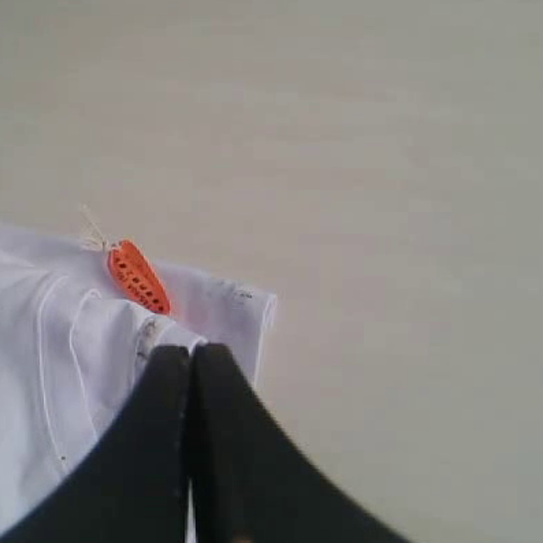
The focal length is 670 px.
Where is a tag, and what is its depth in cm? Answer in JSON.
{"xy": [137, 279], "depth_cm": 33.9}
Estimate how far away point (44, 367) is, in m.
0.32
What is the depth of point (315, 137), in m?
0.42
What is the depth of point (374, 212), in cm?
37.2
